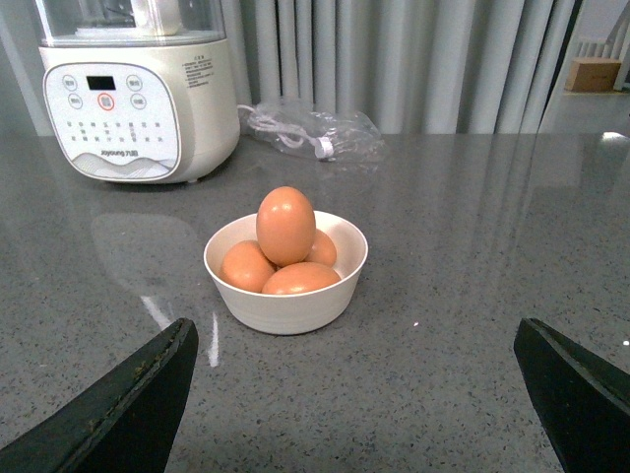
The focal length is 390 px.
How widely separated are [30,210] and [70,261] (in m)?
0.154

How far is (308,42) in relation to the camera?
659 mm

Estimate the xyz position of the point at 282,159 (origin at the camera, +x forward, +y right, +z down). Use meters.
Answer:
(0.606, -0.052, -0.127)

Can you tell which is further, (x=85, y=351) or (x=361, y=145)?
(x=361, y=145)

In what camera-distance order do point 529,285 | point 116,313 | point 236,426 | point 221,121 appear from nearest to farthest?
point 236,426 < point 116,313 < point 529,285 < point 221,121

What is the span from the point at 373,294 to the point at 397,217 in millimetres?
143

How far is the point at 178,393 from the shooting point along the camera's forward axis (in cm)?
8.9

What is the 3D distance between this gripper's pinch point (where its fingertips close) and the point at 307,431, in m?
0.140

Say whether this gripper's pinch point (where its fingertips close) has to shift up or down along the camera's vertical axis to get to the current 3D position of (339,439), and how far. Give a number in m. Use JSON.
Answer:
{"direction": "down", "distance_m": 0.084}

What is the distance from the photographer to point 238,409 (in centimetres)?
22.6

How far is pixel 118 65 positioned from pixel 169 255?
21.0 cm

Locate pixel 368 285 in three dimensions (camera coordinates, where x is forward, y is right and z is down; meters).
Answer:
(0.326, 0.044, 0.036)

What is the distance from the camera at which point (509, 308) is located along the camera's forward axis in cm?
29.8

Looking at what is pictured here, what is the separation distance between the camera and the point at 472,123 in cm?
74.3

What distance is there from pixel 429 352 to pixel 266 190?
309 millimetres

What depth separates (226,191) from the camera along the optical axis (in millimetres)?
498

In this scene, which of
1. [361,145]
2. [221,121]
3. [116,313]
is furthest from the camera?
[361,145]

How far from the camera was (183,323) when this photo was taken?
9.4 cm

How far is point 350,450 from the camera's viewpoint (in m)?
0.204

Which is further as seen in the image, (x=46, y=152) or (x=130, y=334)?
(x=46, y=152)

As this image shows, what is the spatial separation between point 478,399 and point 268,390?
12.5 cm

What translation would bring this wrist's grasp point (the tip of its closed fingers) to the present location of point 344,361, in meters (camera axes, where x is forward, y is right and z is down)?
(0.155, 0.011, 0.056)

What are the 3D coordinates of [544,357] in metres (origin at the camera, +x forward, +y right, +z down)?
(0.088, 0.052, 0.026)

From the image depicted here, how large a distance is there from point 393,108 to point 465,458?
24.82 inches

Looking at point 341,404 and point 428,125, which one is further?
point 428,125

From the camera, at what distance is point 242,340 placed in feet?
0.895

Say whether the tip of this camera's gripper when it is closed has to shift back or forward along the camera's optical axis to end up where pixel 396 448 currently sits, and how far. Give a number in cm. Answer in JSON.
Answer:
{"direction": "forward", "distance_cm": 10.4}
